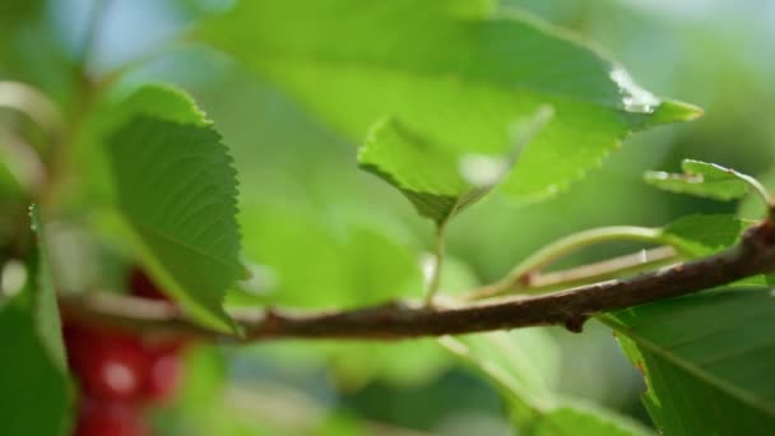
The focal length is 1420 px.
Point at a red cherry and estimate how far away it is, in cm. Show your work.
Location: (110, 365)
Opposite edges: (68, 346), (144, 381)
Apparent span = sqrt((144 - 68)**2 + (381 - 346)**2) = 84 px
Actual span ~ 2.2 cm
Distance from the camera = focal length * actual span / apparent span = 1420 * 2.2 / 84 = 37.2 cm
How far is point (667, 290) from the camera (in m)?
0.227
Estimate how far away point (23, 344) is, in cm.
29.1
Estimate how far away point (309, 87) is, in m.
0.339
